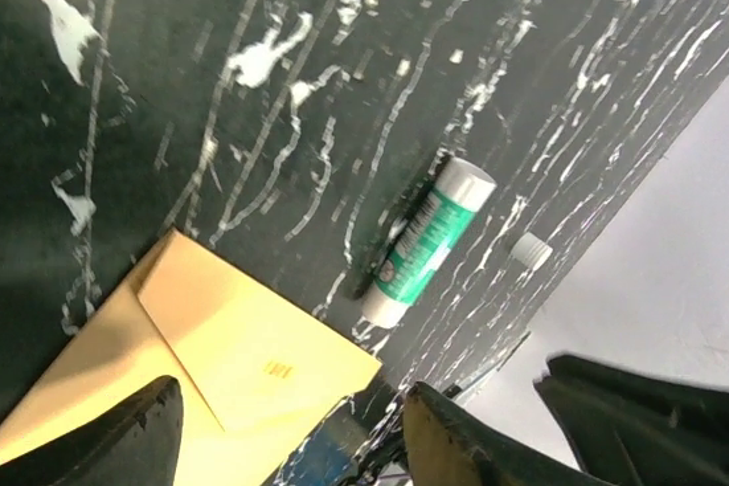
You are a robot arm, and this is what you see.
> Are my fingertips within 0.6 inches of the envelope at <191, 323>?
No.
> depth of the glue stick at <463, 186>
In inches, please. Use a full sentence.
Relative to the camera, the glue stick at <463, 186> sits at a depth of 8.3 inches.
> L/R offset to the glue stick at <463, 186> from the tips? In inches, please. Use a full sentence.
In the left-right direction, the glue stick at <463, 186> is displaced from the claw by 2.5 inches right.
